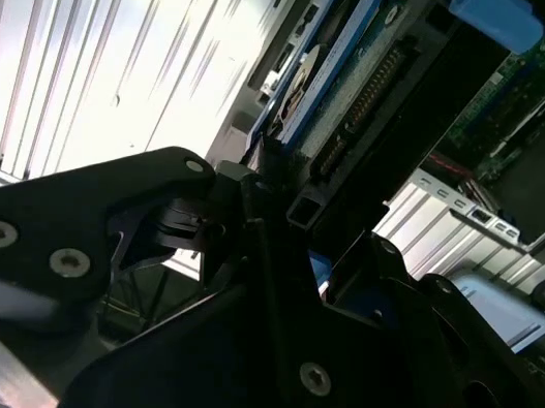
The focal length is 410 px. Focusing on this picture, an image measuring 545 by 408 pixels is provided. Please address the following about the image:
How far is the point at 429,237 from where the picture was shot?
62.7 cm

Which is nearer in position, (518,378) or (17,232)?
(17,232)

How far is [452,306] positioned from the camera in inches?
4.53

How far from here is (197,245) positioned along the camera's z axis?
11.4 centimetres

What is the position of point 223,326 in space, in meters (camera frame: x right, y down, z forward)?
(-0.009, 0.023, 0.076)

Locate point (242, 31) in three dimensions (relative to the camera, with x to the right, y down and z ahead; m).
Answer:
(-0.035, -0.204, 0.483)

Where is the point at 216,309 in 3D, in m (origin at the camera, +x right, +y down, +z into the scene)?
(-0.011, 0.020, 0.079)

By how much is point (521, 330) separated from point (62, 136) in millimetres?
796

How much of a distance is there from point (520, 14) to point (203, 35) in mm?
451

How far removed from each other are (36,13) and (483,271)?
73.0 centimetres

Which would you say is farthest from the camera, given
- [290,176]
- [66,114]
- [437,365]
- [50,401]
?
[66,114]

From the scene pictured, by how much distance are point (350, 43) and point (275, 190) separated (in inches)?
2.18

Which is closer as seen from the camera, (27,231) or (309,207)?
(27,231)

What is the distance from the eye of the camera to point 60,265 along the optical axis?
0.229 feet

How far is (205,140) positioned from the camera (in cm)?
56.3

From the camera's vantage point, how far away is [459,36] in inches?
3.86

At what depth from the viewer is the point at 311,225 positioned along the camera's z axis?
124 mm

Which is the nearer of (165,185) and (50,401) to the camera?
(50,401)

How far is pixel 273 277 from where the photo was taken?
0.278 feet

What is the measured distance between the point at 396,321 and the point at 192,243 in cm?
5.7

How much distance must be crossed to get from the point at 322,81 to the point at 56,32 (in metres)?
0.478

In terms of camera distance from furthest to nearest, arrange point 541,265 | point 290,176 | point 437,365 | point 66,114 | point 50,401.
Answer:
1. point 541,265
2. point 66,114
3. point 290,176
4. point 437,365
5. point 50,401

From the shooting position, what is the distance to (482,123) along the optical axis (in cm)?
48.7
